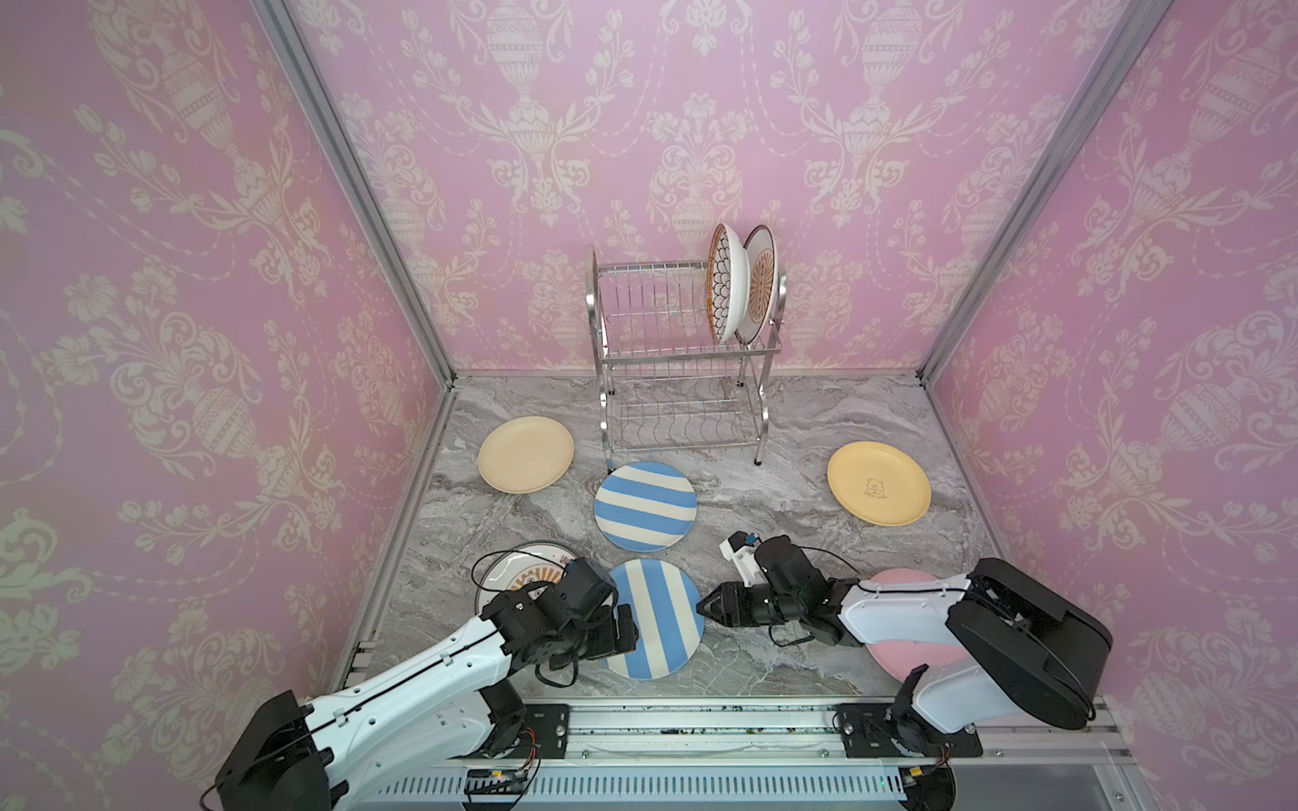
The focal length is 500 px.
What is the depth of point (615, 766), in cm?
73.0
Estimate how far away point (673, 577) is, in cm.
91.1
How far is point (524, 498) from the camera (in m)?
1.018
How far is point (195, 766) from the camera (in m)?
0.606
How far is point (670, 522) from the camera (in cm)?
97.0
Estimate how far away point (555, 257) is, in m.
1.033
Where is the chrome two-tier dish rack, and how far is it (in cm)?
(665, 381), 121.9 cm
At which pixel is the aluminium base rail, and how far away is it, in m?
(712, 756), 0.738 m
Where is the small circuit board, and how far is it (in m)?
(480, 782), 0.747 m
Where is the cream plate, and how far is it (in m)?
(518, 457), 1.071 m
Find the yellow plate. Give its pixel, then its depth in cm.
(876, 482), 103.2 cm
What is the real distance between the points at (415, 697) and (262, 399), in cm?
48.9
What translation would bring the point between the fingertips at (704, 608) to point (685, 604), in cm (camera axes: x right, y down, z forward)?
-3.3, -0.2, 1.3
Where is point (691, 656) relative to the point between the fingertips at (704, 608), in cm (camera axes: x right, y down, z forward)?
-2.6, 6.2, -4.2
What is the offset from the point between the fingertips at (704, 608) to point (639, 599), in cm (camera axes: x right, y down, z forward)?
-11.2, -0.5, 2.7
